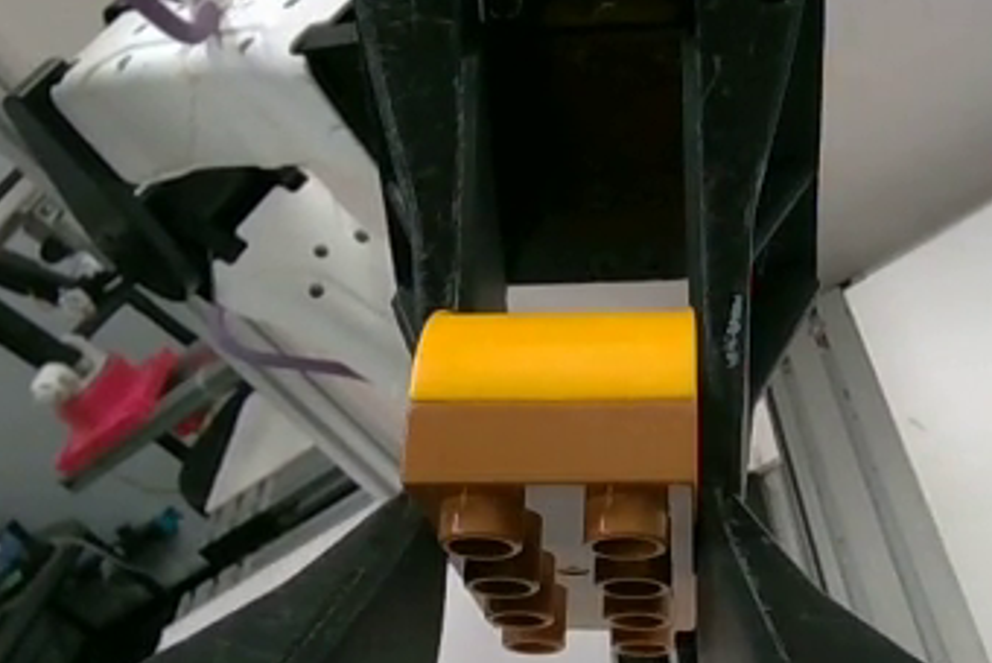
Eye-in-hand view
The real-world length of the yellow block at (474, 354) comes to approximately 3.1 cm.
